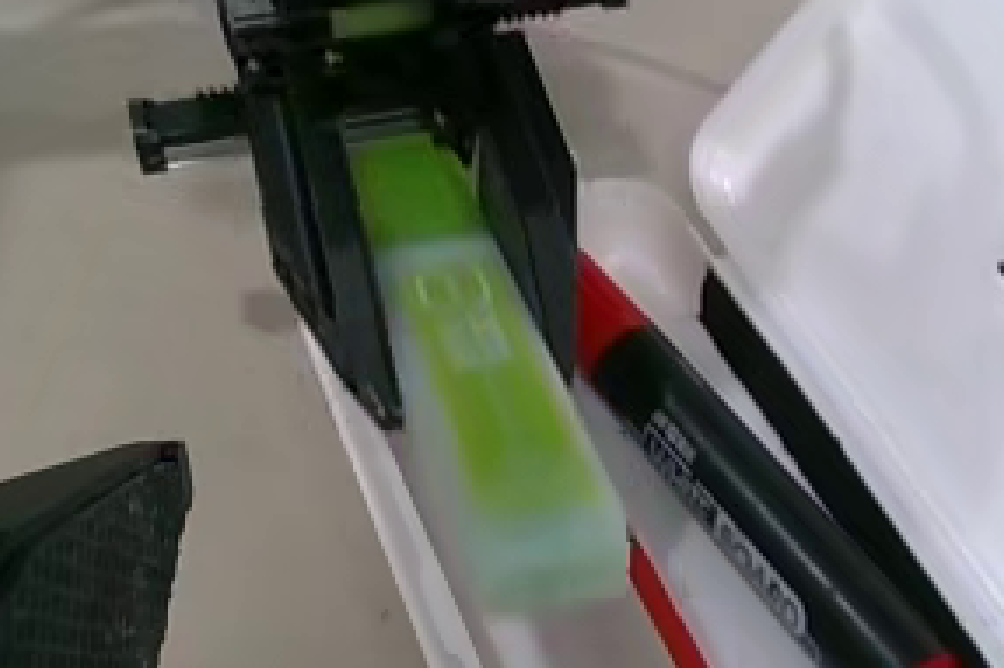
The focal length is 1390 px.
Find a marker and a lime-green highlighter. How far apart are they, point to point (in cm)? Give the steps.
Marker: pixel (844, 617), depth ≈ 24.3 cm
Lime-green highlighter: pixel (519, 494), depth ≈ 20.5 cm
Gap in the image plane ≈ 6.2 cm
Depth gap = 24.3 - 20.5 = 3.8 cm
Total distance = √(gap in the image plane² + depth gap²) = √(6.2² + 3.8²) = 7.3 cm
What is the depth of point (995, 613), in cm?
25.8
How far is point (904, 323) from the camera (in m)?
0.277
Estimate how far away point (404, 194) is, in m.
0.244
